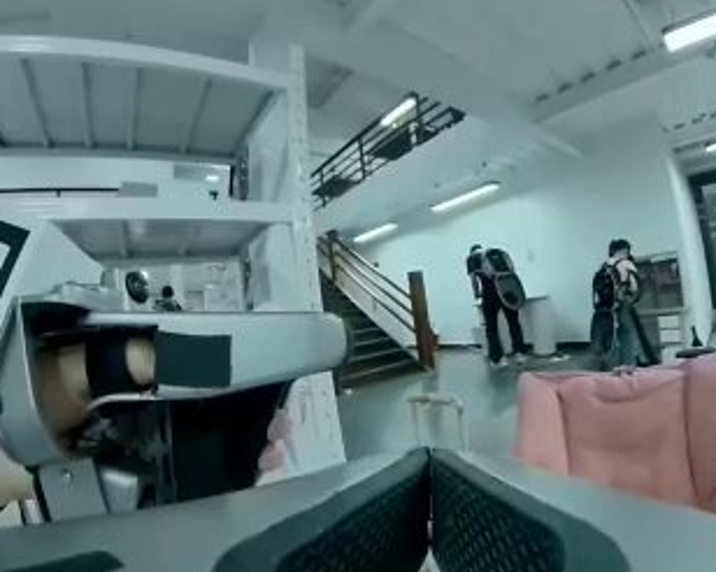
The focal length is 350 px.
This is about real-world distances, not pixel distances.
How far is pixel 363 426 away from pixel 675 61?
12.668 feet

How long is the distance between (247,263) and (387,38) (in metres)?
1.660

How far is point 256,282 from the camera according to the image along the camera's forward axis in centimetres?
134.2

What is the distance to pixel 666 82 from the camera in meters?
2.143

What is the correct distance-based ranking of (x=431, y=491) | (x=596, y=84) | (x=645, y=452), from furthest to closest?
(x=596, y=84), (x=645, y=452), (x=431, y=491)

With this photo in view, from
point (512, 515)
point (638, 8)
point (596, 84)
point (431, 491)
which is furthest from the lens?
point (596, 84)

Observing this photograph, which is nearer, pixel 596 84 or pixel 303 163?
pixel 303 163

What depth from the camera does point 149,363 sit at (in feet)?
0.408

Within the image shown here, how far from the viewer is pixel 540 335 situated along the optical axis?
3.691 m

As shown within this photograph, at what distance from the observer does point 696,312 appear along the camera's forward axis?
2642 millimetres

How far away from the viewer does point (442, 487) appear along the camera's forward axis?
0.093 m

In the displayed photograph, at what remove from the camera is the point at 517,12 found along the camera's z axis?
1723 mm

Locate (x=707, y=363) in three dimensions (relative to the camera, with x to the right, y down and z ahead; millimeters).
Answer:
(937, 223, 647)

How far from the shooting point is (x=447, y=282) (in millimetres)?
4926

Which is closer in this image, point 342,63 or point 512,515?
point 512,515

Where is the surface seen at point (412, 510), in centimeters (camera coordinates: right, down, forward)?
(1.4, 6.7, 9.3)

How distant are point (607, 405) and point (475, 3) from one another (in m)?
2.268

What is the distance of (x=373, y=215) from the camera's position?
16.988 feet

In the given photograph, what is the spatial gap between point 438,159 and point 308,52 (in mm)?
2677

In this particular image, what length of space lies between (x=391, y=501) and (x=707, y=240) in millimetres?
6101

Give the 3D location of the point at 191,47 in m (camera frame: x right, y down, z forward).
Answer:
(-1.041, -1.384, 1.819)

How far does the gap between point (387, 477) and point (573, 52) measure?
3.086m

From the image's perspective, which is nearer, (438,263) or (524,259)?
(524,259)
